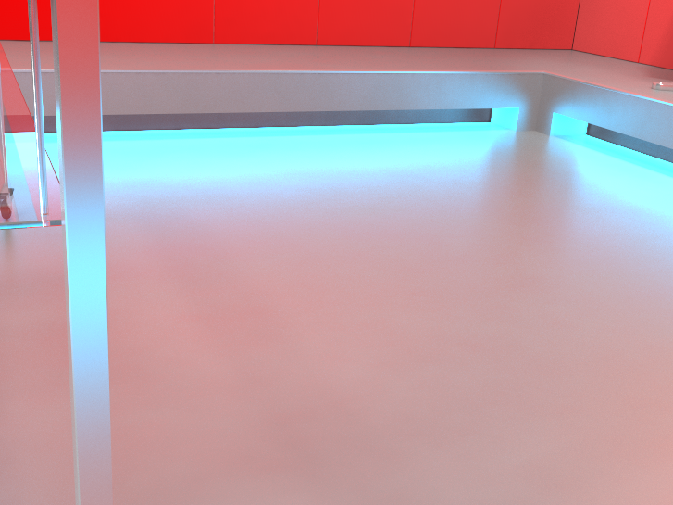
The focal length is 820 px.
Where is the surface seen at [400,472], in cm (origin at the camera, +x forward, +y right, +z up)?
(115, 9, -31)

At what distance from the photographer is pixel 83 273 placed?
0.53m

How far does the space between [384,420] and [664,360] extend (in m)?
0.60

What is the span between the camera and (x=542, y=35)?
436cm

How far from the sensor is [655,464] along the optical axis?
1211mm

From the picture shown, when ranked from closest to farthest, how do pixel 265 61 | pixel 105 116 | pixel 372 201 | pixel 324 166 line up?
1. pixel 372 201
2. pixel 324 166
3. pixel 105 116
4. pixel 265 61

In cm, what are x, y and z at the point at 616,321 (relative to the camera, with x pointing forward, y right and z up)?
(169, 57, -14)

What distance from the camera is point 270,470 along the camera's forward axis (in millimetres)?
1128

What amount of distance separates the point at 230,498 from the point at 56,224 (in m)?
0.59

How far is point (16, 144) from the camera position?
0.79 meters

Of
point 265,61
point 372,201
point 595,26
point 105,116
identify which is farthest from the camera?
point 595,26

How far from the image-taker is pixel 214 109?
116 inches

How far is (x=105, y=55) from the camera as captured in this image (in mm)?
3106

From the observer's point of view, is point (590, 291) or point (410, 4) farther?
point (410, 4)

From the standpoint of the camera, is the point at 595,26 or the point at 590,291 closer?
the point at 590,291

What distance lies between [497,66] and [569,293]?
6.47 feet

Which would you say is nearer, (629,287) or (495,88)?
(629,287)

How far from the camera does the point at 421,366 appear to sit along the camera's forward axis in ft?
4.75

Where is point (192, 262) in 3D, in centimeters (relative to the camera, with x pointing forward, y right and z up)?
(184, -32, -2)

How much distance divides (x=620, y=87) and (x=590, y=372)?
2010 mm

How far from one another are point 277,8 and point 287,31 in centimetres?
12

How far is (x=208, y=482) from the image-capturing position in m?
1.09

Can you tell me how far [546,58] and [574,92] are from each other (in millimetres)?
721
